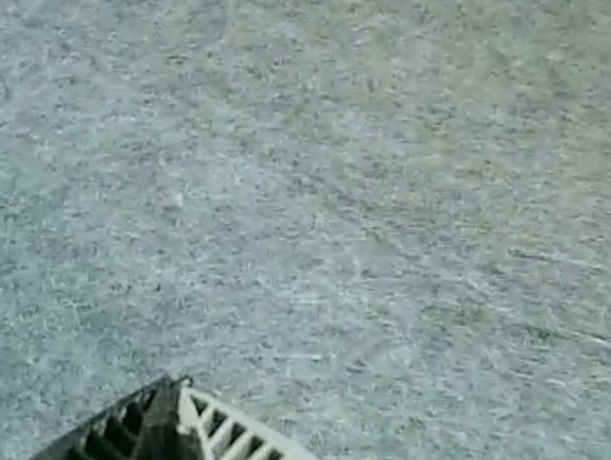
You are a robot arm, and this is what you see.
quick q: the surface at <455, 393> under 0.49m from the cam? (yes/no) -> yes
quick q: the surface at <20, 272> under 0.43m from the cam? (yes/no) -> yes
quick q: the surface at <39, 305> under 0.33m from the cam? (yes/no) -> yes
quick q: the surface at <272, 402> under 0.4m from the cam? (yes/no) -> yes
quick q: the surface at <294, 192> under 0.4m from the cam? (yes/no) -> yes
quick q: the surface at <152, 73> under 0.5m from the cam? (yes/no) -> yes
